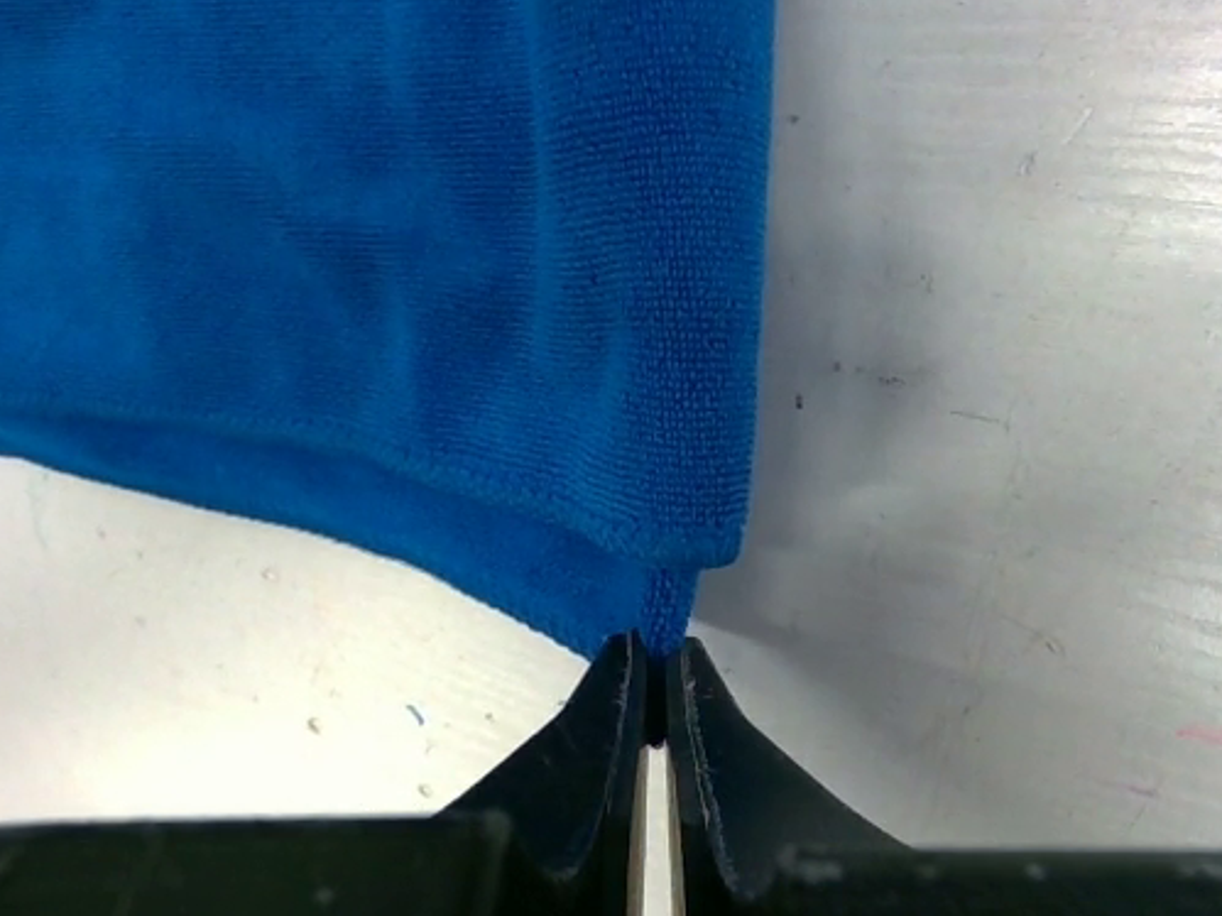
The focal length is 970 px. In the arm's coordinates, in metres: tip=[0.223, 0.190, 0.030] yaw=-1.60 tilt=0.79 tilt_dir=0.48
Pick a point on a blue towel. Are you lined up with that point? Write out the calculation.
Blue towel: pixel (356, 241)
Going straight down, the gripper lands at: (715, 622)
Error right in the image ~ -0.065 m
Error up in the image ~ 0.066 m
Image right, in the arm's axes = (cos(yaw), sin(yaw)) = (cos(-1.60), sin(-1.60)) = (-0.029, -1.000)
Image up, in the arm's axes = (-sin(yaw), cos(yaw)) = (1.000, -0.029)
Move = error right * image right + error up * image up = -0.065 * (-0.029, -1.000) + 0.066 * (1.000, -0.029) = (0.068, 0.063) m
New position = tip + move = (0.223, 0.190) + (0.068, 0.063) = (0.291, 0.253) m
Distance to move = sqrt(0.068**2 + 0.063**2) = 0.093 m
Lined up (within 0.02 m)? 0.093 >= 0.02, so no
